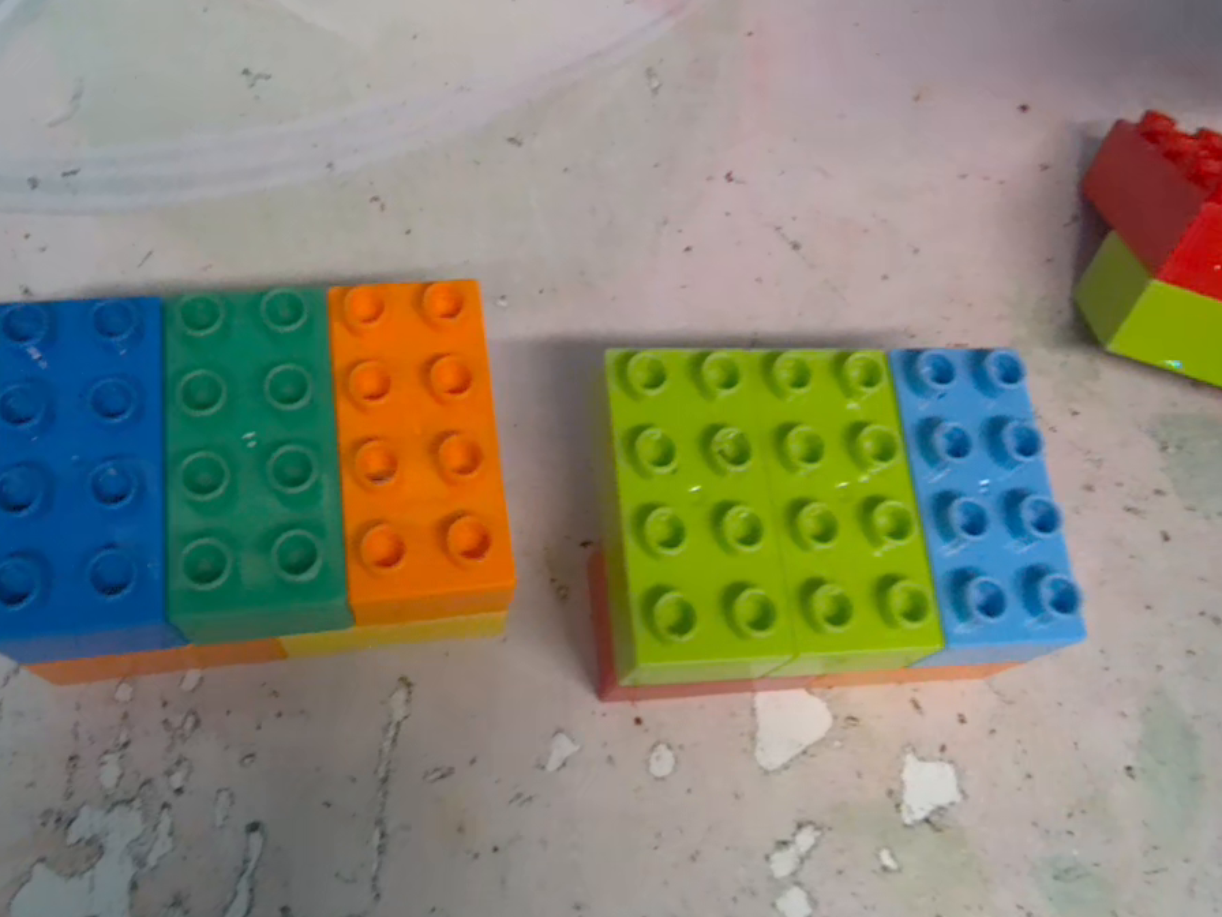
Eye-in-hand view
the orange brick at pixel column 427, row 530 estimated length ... 6.5 centimeters
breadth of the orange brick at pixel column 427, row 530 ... 3.0 centimeters
